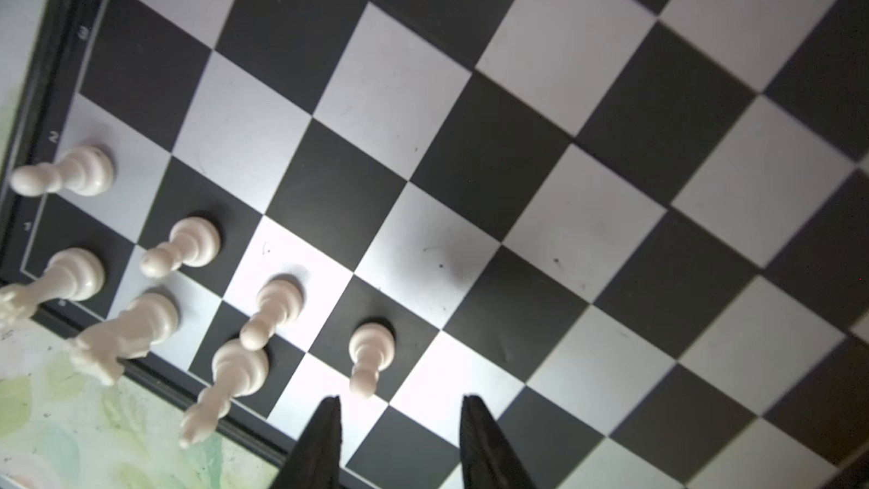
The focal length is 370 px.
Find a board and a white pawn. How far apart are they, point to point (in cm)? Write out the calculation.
Board: at (568, 144), depth ~ 11.0 cm
White pawn: at (371, 351), depth ~ 12.0 cm
Difference in the image plane ~ 8.6 cm
Depth difference = 12.0 - 11.0 = 1.0 cm
Straight-line distance = sqrt(difference in the image plane**2 + depth difference**2) = sqrt(8.6**2 + 1.0**2) = 8.7 cm
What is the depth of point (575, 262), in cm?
11.8
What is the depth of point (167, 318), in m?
0.131
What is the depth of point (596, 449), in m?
0.133
